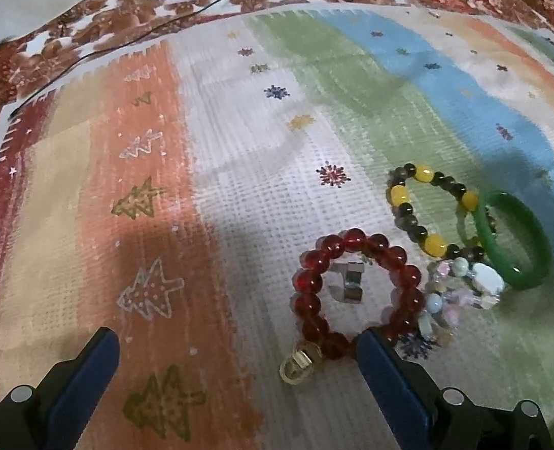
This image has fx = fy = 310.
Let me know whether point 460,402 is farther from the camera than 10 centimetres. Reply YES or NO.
NO
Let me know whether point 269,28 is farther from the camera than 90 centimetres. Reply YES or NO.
NO
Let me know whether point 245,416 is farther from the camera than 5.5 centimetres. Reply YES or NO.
YES
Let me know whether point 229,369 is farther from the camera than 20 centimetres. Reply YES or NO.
NO
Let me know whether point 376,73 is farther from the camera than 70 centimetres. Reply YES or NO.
NO
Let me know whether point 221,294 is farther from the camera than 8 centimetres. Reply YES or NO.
YES
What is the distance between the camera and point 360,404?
Approximately 12.4 centimetres
